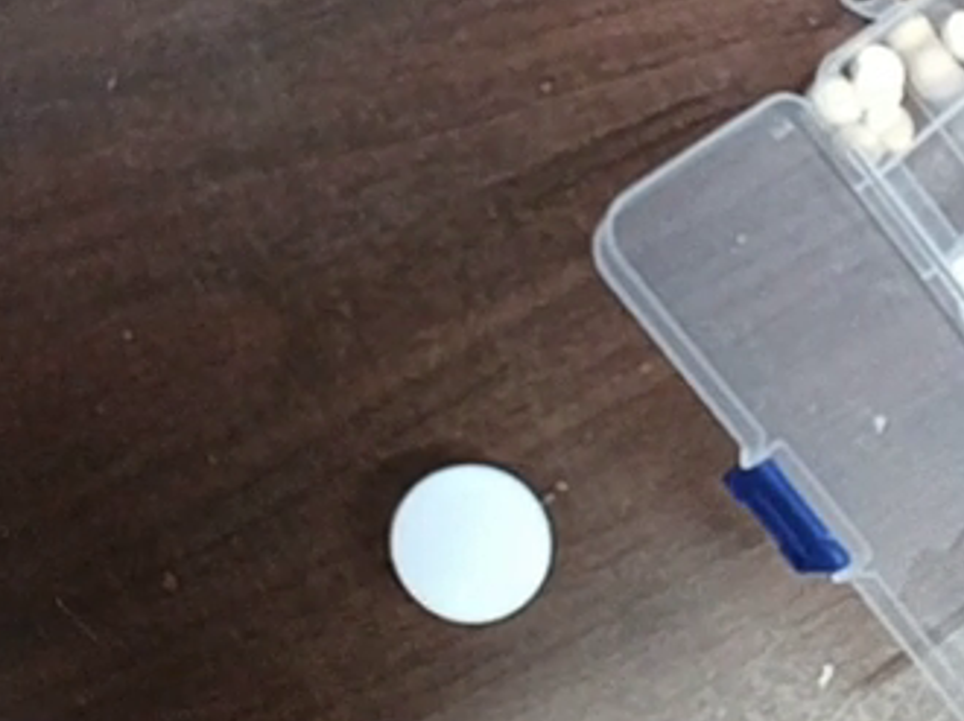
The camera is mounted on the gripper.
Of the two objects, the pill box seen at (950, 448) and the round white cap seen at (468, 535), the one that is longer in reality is the pill box.
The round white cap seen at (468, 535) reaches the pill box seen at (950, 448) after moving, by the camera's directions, 10.3cm to the right, 1.0cm up and 3.4cm forward.
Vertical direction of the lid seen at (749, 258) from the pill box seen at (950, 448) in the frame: up
